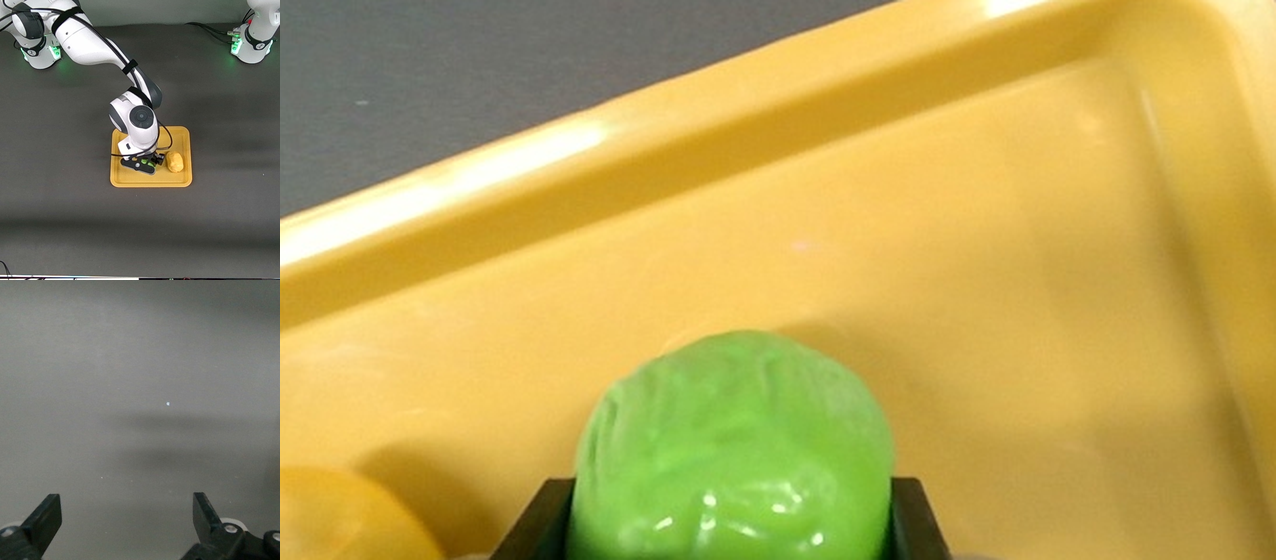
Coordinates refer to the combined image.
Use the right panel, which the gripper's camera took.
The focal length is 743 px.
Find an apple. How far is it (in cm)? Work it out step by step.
Pixel: (734, 519)
Edges: (568, 520), (888, 528)
Apparent span = sqrt((888 - 568)^2 + (528 - 520)^2) = 320 px
Actual span ≈ 5.8 cm
Depth = focal length * actual span / apparent span = 743 * 5.8 / 320 = 13.5 cm
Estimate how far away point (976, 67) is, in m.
0.190
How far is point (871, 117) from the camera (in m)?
0.196
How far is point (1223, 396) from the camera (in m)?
0.197
